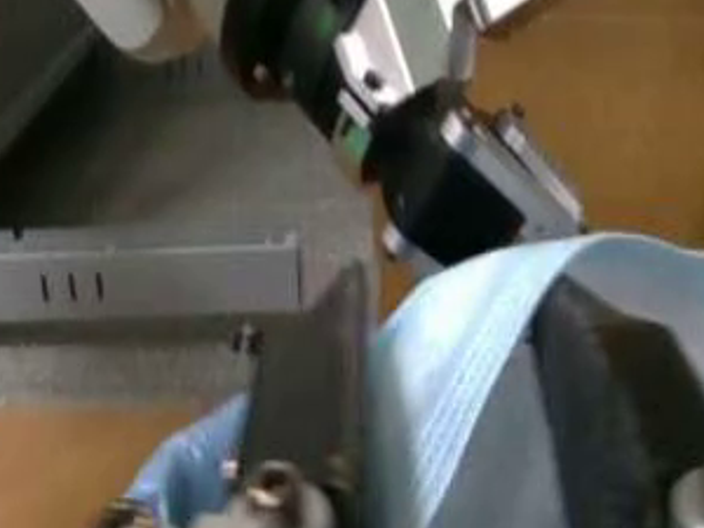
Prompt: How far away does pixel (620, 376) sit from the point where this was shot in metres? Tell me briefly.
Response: Pixel (620, 376) is at a depth of 0.108 m.

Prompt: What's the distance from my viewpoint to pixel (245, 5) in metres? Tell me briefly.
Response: From the viewpoint of this photo, pixel (245, 5) is 0.265 m away.

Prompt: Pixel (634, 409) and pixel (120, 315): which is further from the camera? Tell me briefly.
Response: Of pixel (634, 409) and pixel (120, 315), the one farther from the camera is pixel (120, 315).

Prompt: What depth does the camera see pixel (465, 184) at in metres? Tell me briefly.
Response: The range from the camera to pixel (465, 184) is 0.240 m.

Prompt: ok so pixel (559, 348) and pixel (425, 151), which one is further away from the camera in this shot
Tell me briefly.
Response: Of pixel (559, 348) and pixel (425, 151), the more distant from the viewpoint is pixel (425, 151).

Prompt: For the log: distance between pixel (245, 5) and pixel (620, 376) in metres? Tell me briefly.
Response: As the crow flies, pixel (245, 5) to pixel (620, 376) is 0.190 m.

